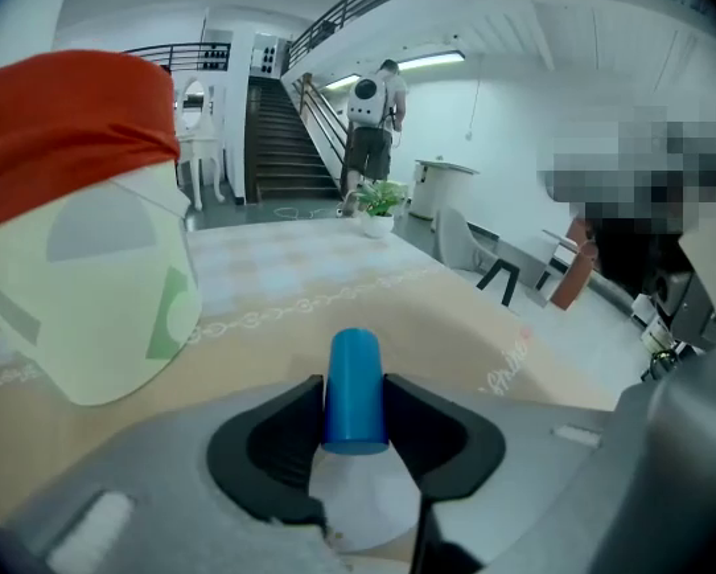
Operator: Locate the staircase and estimate the distance from the camera (centimetres).
Robot: (279, 130), 281 cm
Operator: How far off is the point at (238, 131) from whoever took this picture?
Robot: Estimated at 158 cm.
